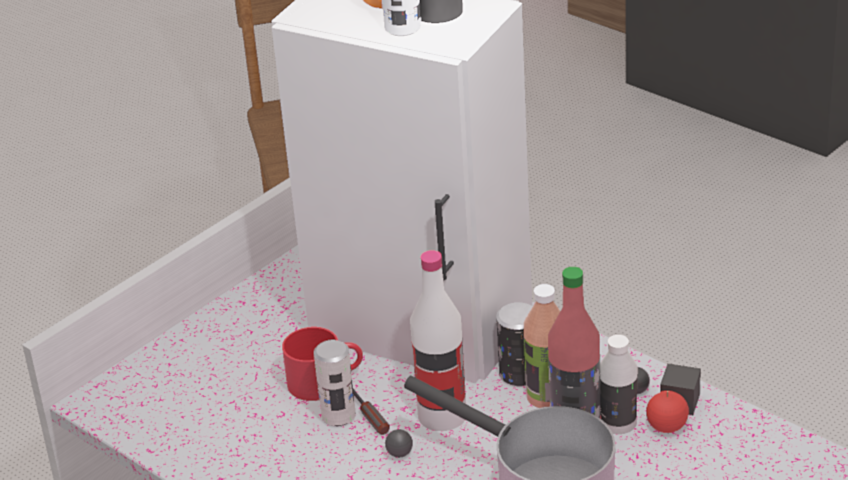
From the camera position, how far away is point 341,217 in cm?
291.0

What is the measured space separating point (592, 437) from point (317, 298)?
1.748ft

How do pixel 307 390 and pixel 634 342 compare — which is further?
pixel 634 342

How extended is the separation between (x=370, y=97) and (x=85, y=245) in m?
2.196

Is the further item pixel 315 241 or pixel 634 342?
pixel 634 342

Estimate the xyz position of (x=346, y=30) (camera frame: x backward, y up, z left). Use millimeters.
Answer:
(-2742, 304, 112)

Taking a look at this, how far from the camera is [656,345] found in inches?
169.96

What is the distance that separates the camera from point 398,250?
2.891 m

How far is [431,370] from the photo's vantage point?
2.818 m

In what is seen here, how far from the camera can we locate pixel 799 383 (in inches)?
164.41

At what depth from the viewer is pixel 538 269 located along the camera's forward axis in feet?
15.047

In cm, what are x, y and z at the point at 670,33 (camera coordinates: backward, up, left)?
(-507.5, 55.5, -66.2)

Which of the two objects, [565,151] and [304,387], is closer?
[304,387]

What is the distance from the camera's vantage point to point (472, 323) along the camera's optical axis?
9.521 ft

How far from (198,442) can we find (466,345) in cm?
43.9

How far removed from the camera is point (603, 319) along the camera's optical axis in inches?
173.56

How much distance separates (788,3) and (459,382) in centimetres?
224.4
